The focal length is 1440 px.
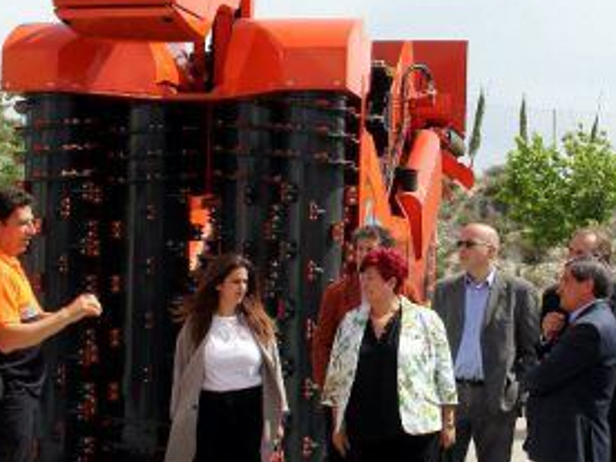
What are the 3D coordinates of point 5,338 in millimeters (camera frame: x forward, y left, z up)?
(6356, 1331, -473)

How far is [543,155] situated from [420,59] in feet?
69.5

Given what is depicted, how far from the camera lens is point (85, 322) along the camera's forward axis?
10489 millimetres

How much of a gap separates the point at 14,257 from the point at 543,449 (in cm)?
260

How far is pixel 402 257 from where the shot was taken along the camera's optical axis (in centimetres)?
752

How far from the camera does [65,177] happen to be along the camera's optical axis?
1041cm

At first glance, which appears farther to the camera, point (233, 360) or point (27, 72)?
point (27, 72)

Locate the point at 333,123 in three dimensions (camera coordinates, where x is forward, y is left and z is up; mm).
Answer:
(10173, -180, 749)

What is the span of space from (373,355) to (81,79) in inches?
158

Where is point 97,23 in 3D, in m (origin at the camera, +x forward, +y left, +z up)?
(9.91, 1.43, 1.41)

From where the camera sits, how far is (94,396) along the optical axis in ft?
34.8

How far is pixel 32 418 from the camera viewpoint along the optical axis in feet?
21.6

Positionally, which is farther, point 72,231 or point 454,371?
point 72,231

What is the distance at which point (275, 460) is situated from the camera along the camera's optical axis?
758cm

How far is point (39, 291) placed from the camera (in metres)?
10.3

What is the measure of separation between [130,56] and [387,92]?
2.23m

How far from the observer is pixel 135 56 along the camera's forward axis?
1050 centimetres

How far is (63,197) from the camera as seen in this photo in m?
10.4

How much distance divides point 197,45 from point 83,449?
10.3 ft

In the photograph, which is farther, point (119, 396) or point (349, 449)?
point (119, 396)

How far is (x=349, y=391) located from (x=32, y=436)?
1660 mm
